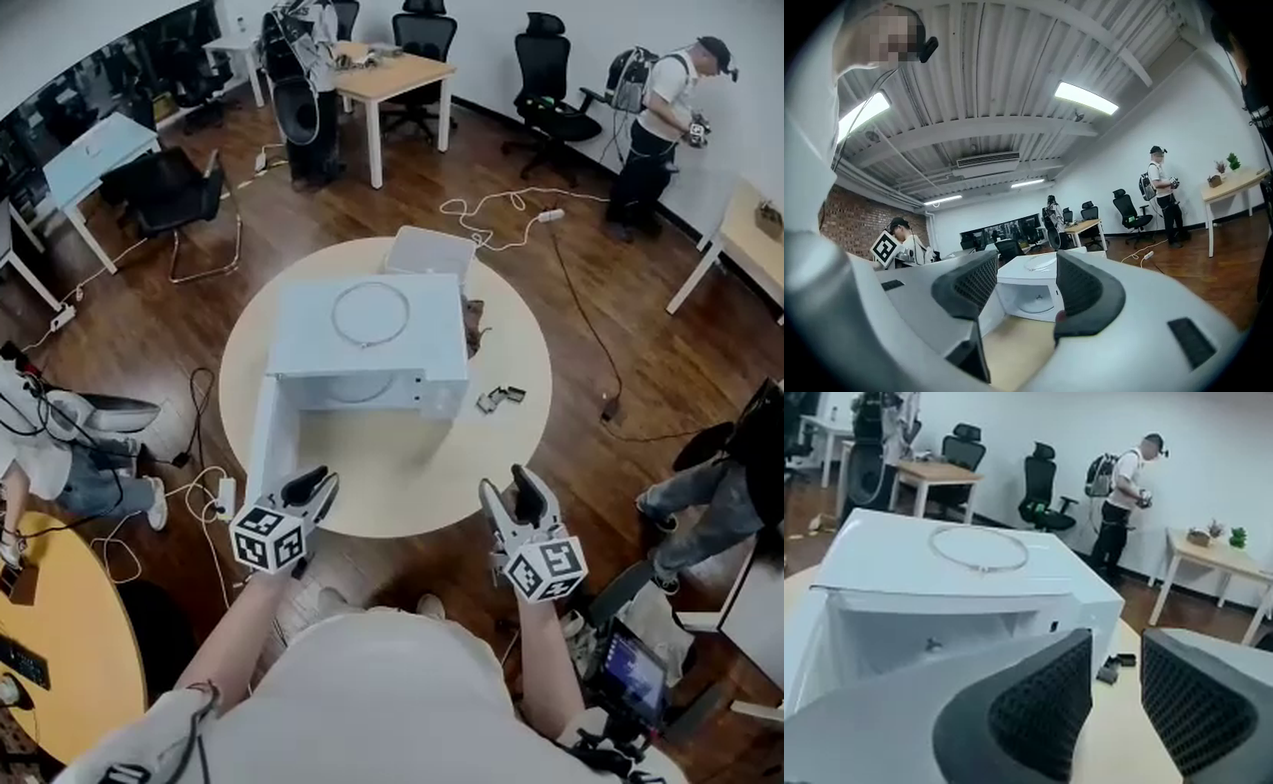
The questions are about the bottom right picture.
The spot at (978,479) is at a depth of 2606 millimeters.
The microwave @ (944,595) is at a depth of 370 millimeters.
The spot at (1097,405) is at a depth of 2497 millimeters.
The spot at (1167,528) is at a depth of 2727 millimeters.
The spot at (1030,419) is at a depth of 2874 millimeters.
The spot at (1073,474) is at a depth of 2933 millimeters.
